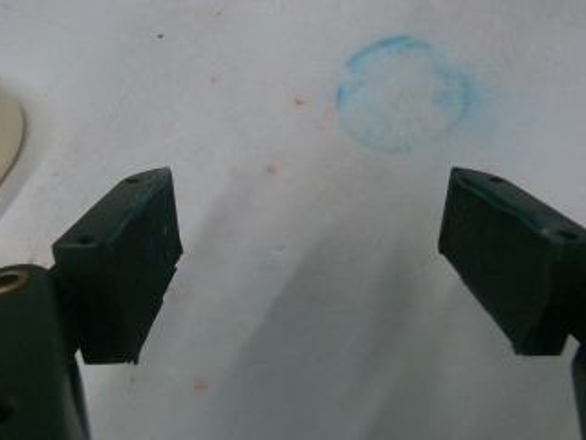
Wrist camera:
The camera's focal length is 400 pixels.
(1) Point (273,347) is how far from point (466,83)?
A) 49.1 cm
B) 10.8 cm
C) 17.9 cm
D) 29.7 cm
Solution: B) 10.8 cm
(2) Which is more close to camera, point (517,193) or point (447,404)?
A) point (517,193)
B) point (447,404)
Solution: A) point (517,193)
(3) Quick one: depth of point (273,347)?
A) 55.2 cm
B) 25.9 cm
C) 5.7 cm
D) 12.1 cm
Solution: D) 12.1 cm
(4) If I'm looking through this camera, how far away is point (209,316)?
A) 4.6 cm
B) 7.7 cm
C) 13.0 cm
D) 22.0 cm
Solution: C) 13.0 cm
(5) Which is nearer to the camera, would you say: point (253,54) or point (466,83)?
A) point (466,83)
B) point (253,54)
Solution: A) point (466,83)
